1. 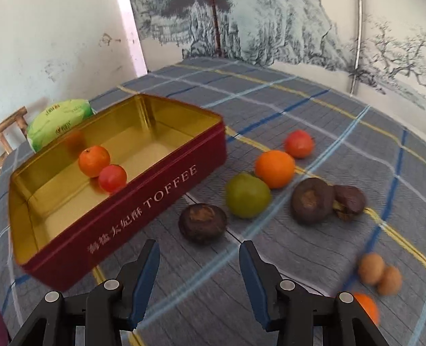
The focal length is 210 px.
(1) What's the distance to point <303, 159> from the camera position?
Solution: Approximately 229 mm.
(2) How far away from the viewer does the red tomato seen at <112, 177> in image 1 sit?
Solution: Approximately 188 mm.
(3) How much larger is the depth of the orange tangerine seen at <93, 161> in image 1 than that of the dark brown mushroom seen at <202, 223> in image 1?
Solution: Approximately 60 mm.
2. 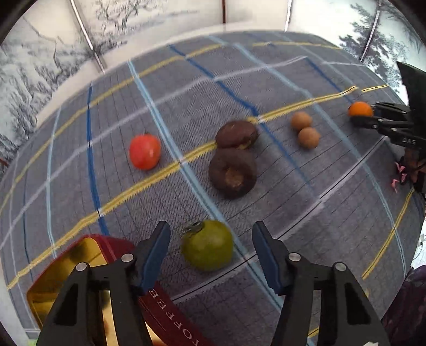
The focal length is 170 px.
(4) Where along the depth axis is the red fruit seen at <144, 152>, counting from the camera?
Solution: Approximately 146 mm.
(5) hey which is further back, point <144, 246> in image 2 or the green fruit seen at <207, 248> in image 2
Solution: The green fruit seen at <207, 248> in image 2.
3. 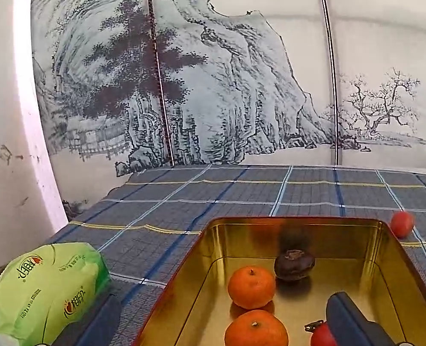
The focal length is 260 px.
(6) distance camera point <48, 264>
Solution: Approximately 186 mm.
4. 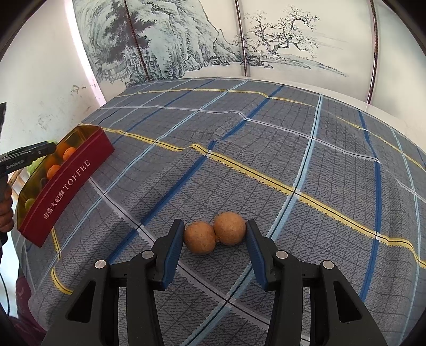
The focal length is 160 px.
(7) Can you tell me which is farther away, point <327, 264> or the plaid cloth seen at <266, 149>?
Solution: The plaid cloth seen at <266, 149>.
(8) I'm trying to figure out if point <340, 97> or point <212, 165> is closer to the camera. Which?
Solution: Point <212, 165>.
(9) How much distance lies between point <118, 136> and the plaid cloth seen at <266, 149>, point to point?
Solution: Approximately 275 mm.
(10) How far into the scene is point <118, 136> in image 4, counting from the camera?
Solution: Approximately 282 mm.
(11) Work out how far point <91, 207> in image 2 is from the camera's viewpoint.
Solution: Approximately 149 mm.
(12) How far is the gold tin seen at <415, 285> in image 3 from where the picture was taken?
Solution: Approximately 130 mm.
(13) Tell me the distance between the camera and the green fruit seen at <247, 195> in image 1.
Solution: Approximately 157 mm.
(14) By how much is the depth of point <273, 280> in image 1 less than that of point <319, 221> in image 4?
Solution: 42 mm.
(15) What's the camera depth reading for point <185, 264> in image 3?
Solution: Approximately 190 mm.
